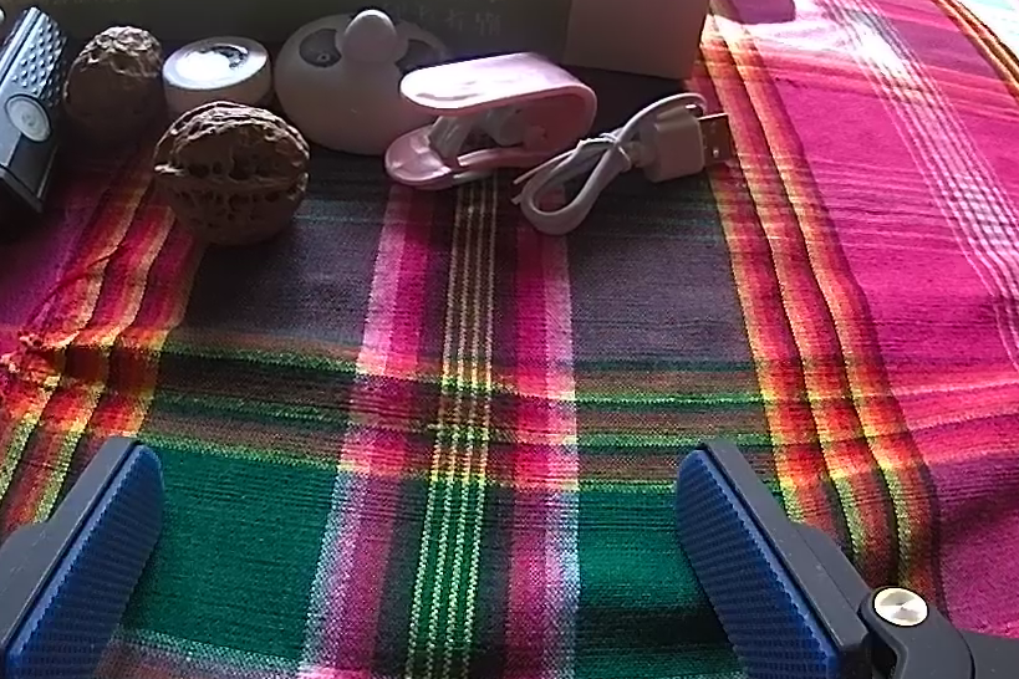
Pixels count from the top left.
Input: Does a 0.06 m opening suffice to grasp the pink clip at 511,112 across its width?
(A) Yes (B) No
Output: A
Input: How long is the pink clip at 511,112, measured along its longest visible side?
(A) 0.044 m (B) 0.026 m
Output: A
